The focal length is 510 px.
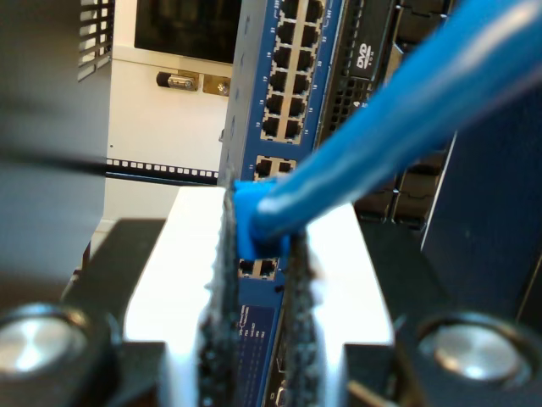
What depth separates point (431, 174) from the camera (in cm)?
38.0

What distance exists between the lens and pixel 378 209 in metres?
0.39

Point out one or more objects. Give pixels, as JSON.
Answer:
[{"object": "small blue plug", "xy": [247, 222]}, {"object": "cable", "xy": [406, 111]}, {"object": "blue network switch", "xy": [288, 76]}]
